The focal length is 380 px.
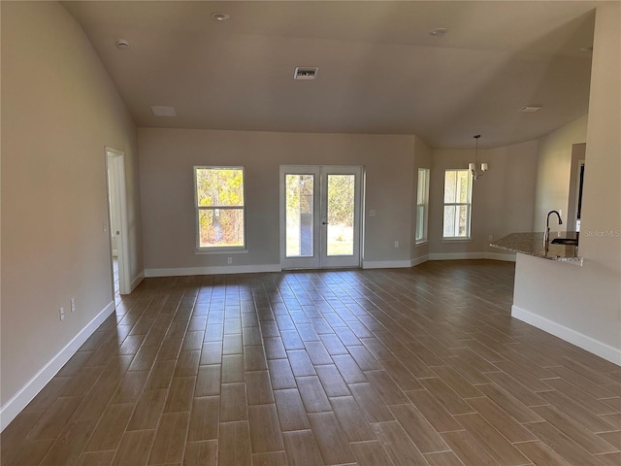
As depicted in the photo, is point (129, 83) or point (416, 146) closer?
point (129, 83)

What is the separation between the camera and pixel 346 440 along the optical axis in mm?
2184

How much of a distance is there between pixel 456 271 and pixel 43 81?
6493mm

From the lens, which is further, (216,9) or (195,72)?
(195,72)

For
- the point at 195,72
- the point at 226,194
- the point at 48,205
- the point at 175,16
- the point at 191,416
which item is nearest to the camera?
the point at 191,416

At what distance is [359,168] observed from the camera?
6.91m

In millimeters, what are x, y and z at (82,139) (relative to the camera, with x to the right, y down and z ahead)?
(-2249, -926, 3721)

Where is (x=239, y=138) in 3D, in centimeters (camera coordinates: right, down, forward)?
(-120, -159, 634)

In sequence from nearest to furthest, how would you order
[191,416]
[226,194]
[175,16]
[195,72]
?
[191,416]
[175,16]
[195,72]
[226,194]

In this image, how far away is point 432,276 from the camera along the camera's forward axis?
650 cm

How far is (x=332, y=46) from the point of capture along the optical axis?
410 cm

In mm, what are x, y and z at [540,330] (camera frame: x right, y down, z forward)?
(2376, 1005, 3881)

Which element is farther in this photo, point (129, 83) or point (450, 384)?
point (129, 83)

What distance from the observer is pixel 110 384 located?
2.80 m

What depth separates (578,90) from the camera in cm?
535

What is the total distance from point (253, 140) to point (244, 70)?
6.31 feet

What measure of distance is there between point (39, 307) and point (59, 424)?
902 millimetres

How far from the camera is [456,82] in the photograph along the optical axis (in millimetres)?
4938

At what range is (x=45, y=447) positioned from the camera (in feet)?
6.92

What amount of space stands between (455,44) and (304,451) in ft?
13.5

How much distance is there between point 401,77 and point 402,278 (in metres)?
3.16

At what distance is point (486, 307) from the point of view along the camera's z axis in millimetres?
4730

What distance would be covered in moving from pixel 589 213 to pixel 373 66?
277 centimetres
